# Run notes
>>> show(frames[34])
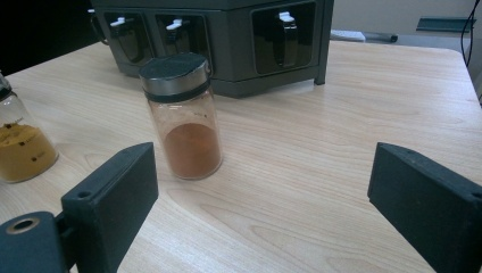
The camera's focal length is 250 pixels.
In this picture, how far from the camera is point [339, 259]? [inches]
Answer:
6.6 inches
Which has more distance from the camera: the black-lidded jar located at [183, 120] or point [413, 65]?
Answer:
Point [413, 65]
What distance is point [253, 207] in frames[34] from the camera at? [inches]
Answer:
8.1 inches
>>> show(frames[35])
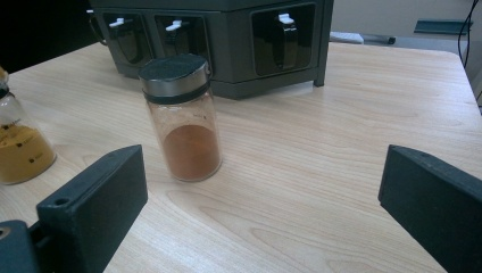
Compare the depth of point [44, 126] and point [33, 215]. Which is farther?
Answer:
Point [44, 126]
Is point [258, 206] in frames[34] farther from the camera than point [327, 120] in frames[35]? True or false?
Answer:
False
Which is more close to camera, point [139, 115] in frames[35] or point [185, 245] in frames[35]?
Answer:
Point [185, 245] in frames[35]
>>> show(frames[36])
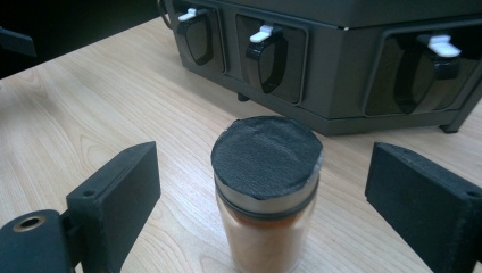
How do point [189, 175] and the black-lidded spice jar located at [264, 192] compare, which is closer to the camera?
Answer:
The black-lidded spice jar located at [264, 192]
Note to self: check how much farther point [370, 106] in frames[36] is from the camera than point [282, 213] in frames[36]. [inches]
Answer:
4.3 inches
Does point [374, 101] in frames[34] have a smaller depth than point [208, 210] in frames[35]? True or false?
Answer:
False
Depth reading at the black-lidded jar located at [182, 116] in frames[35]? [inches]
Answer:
7.8 inches
